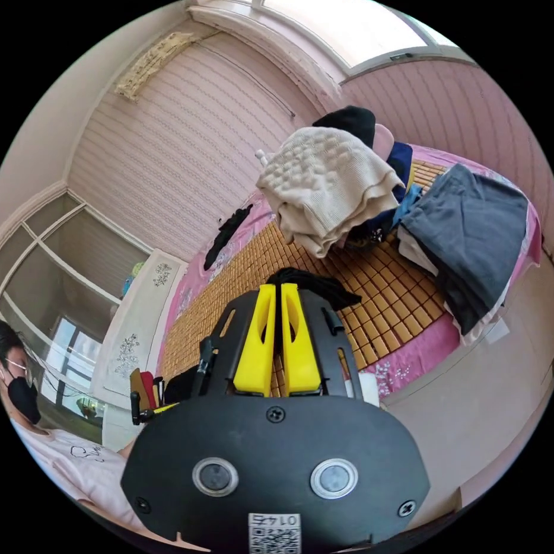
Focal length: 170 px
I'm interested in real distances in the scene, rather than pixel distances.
What's the length of the vector from the spot at <296, 199> to the spot at <182, 241>?

2.348 m

Report the point-to-point distance between the spot at <156, 371> and the spot at <343, 200>.

1.932 m

Quick one: depth of the spot at <156, 371>?

1.215 m

Taking the spot at <296, 199> as the closer one, how much farther is the spot at <182, 241>?

1.840 m

Tell me the distance from the viewpoint to the spot at <133, 321>.

1.331 m

quick q: the spot at <209, 323> under 0.38 m from the cam?

no

Give me the depth of the spot at <343, 200>.

0.286 m

